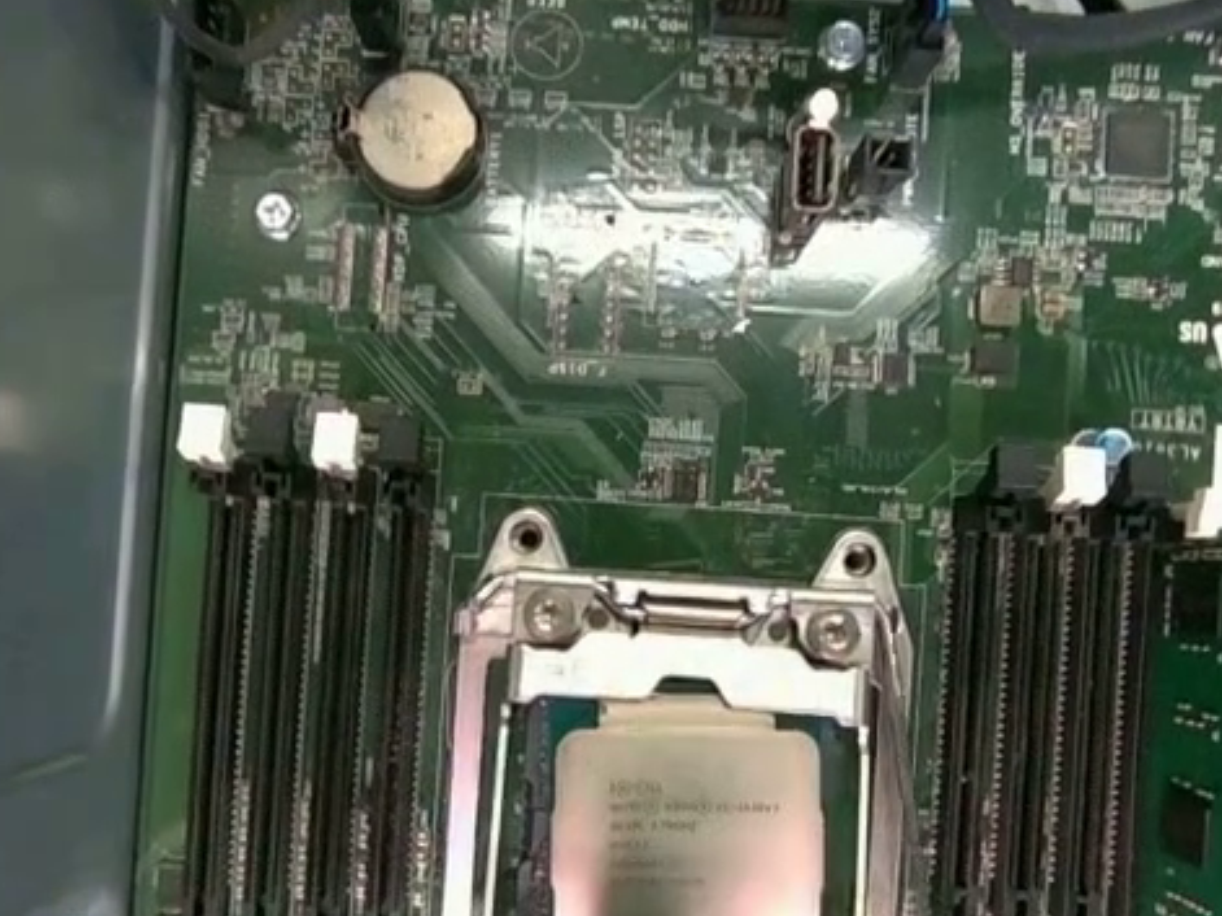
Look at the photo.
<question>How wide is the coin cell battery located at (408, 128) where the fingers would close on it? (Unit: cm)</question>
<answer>Roughly 2.4 centimeters.</answer>
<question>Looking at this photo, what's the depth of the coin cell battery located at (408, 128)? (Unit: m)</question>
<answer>Estimated at 0.170 meters.</answer>
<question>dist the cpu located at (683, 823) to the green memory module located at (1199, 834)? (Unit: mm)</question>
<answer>Estimated: 76 millimeters.</answer>
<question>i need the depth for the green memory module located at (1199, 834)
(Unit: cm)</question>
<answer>It's roughly 15.1 centimeters from the lens.</answer>
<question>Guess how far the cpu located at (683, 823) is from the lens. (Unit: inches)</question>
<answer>The camera is 6.1 inches from the cpu located at (683, 823).</answer>
